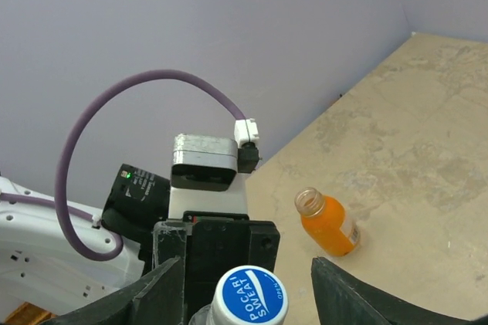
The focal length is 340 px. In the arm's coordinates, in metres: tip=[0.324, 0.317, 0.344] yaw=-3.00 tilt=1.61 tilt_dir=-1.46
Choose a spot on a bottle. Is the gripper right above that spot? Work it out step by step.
Bottle: at (329, 225)
Where the gripper would land: below the picture
Error right in the picture: about -0.031 m
Error up in the picture: about 0.228 m
Picture right, in the arm's axes = (cos(yaw), sin(yaw)) = (cos(-3.00), sin(-3.00)) = (-0.990, -0.141)
Picture up, in the arm's axes = (-sin(yaw), cos(yaw)) = (0.141, -0.990)
Move = error right * picture right + error up * picture up = -0.031 * (-0.990, -0.141) + 0.228 * (0.141, -0.990) = (0.063, -0.221) m
Goal = tip + move = (0.324, 0.317) + (0.063, -0.221) = (0.387, 0.096) m
Distance to move = sqrt(0.063^2 + (-0.221)^2) = 0.230 m
Lined up (within 0.02 m)? 0.230 >= 0.02, so no
